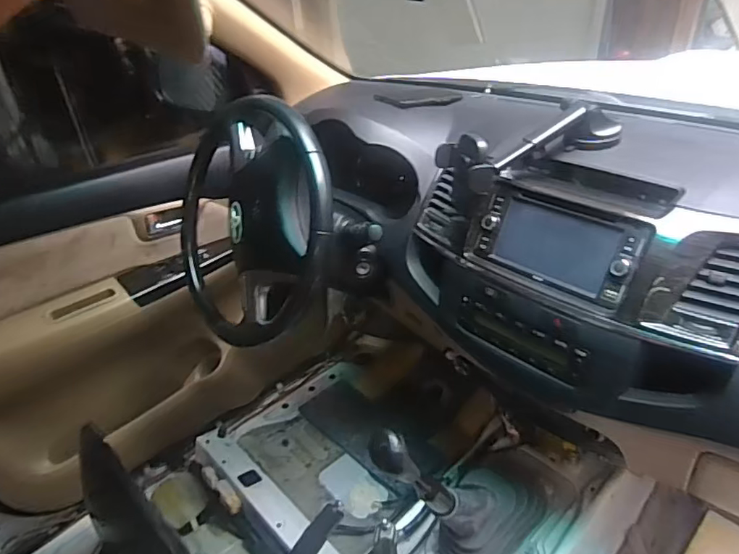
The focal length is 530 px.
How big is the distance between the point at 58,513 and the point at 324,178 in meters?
0.978

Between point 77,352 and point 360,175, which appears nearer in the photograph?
point 360,175

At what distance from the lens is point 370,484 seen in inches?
46.21

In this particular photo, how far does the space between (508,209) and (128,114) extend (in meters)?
1.639

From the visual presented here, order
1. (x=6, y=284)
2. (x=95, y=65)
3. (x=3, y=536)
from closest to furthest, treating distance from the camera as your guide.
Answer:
(x=6, y=284), (x=3, y=536), (x=95, y=65)

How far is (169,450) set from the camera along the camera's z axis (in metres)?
1.240

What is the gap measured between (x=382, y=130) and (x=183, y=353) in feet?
2.569

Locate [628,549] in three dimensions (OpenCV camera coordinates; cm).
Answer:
(45.6, 47.9, 93.8)

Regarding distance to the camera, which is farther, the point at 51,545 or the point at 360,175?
the point at 51,545

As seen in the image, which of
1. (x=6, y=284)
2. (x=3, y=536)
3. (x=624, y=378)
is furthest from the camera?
(x=3, y=536)

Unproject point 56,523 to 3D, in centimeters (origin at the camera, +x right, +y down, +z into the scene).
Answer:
(-66.6, 52.4, 113.6)

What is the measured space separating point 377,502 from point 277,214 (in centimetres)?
69.9

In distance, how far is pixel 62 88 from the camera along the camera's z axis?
1.661 m

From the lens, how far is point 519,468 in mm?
972

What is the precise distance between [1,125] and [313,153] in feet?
4.630

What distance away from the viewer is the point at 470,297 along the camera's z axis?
71.7 centimetres

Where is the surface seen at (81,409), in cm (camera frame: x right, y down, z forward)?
(-62.5, 28.7, 115.6)

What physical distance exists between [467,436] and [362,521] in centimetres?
29.8

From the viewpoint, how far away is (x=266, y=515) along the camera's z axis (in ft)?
3.405

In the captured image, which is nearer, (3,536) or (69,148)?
(3,536)

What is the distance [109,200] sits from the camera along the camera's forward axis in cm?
110.0

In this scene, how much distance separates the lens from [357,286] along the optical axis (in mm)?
890

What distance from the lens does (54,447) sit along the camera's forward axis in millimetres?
1120
